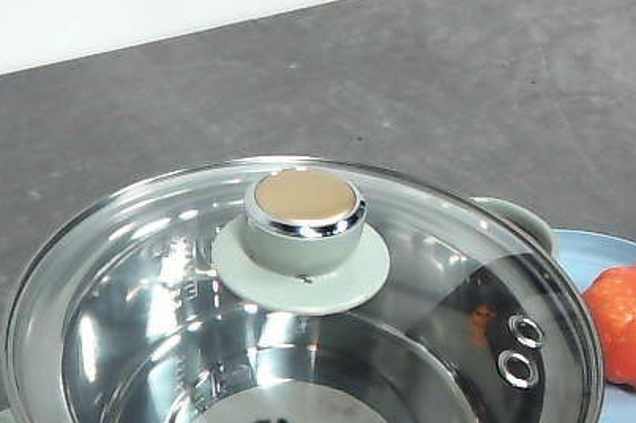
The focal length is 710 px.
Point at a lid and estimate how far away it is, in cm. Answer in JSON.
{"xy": [445, 393], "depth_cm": 34.3}
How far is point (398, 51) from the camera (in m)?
0.80
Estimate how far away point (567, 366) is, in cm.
29.1
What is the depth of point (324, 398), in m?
0.37
